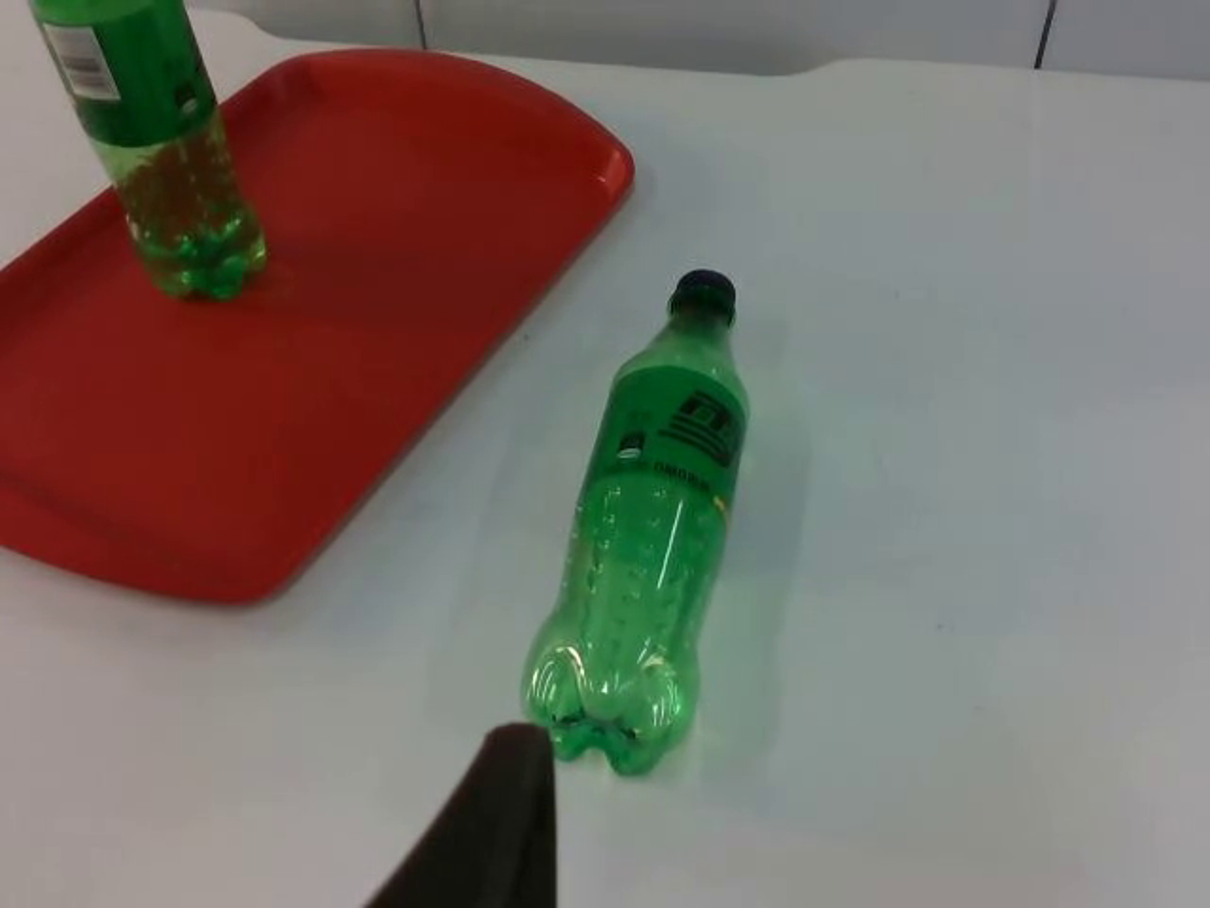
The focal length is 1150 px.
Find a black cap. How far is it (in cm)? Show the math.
Position in the image: (708, 292)
Edge pixels: (676, 289), (734, 300)
Apparent size = √((734 − 676)² + (300 − 289)²) = 59 px
True size ≈ 2.7 cm
Distance = focal length × true size ÷ apparent size = 1150 × 2.7 ÷ 59 = 52.6 cm
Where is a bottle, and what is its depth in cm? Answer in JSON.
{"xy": [611, 670], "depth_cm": 40.0}
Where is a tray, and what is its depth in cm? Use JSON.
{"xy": [191, 445], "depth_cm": 53.4}
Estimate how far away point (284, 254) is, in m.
0.622
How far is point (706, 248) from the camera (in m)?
0.615
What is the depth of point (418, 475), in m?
0.522
